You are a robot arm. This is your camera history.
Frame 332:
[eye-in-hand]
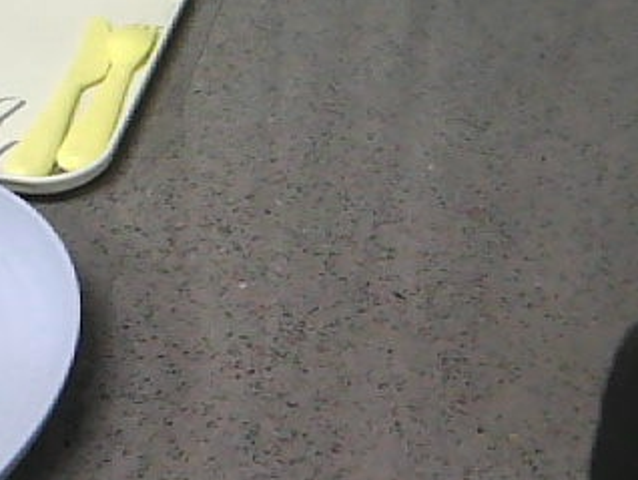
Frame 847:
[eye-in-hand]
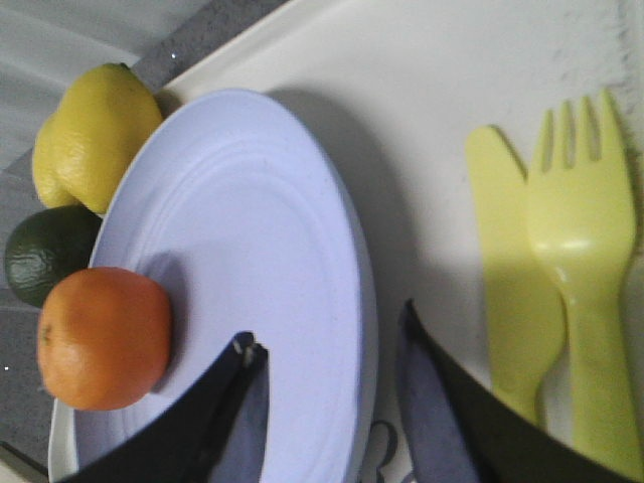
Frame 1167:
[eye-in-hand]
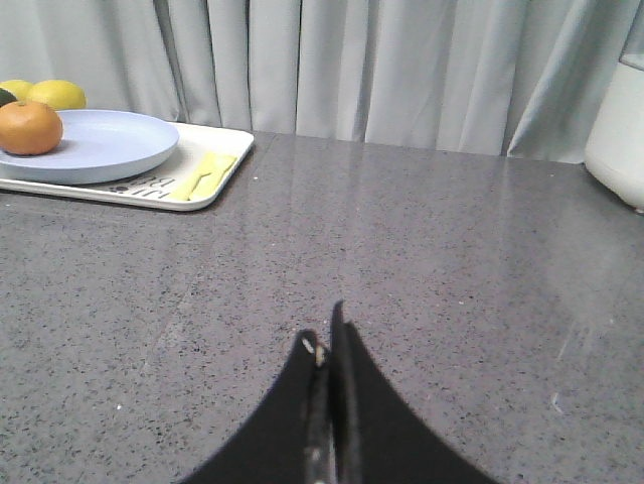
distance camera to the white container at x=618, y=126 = 61 centimetres
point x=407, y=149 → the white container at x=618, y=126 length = 28 centimetres
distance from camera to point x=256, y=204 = 55 centimetres
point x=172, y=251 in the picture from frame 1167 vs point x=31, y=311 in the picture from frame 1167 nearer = Point x=31, y=311 in the picture from frame 1167
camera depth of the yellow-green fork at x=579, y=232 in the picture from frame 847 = 13 centimetres
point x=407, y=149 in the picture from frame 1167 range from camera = 78 centimetres
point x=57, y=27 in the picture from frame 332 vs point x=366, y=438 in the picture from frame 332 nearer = Point x=366, y=438 in the picture from frame 332
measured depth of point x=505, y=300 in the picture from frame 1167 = 43 centimetres
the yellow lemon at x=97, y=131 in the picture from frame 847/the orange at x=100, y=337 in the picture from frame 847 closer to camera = The orange
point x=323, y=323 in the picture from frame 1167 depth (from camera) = 38 centimetres
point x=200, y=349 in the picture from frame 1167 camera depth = 34 centimetres
